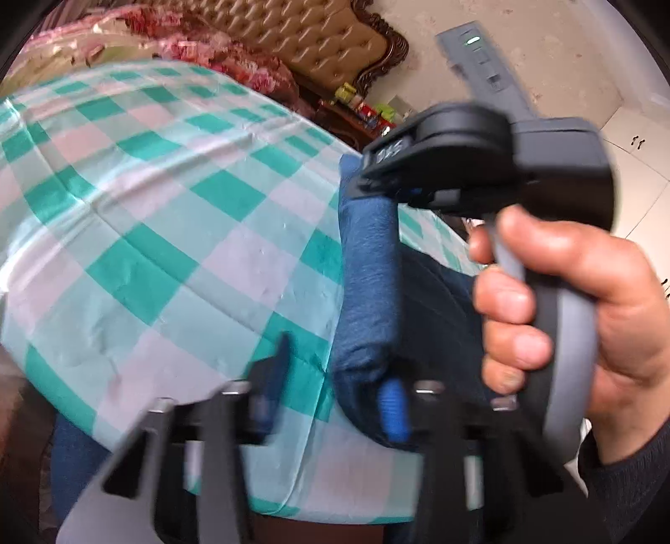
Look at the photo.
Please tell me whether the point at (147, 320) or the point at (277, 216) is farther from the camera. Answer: The point at (277, 216).
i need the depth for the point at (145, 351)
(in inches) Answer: 3.9 in.
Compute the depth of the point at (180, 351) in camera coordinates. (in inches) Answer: 4.4 in.
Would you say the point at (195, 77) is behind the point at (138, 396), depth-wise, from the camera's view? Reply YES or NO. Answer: YES.
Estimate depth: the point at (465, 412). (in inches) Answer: 2.6 in.
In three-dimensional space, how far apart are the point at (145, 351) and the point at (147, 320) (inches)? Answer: 0.7 in.
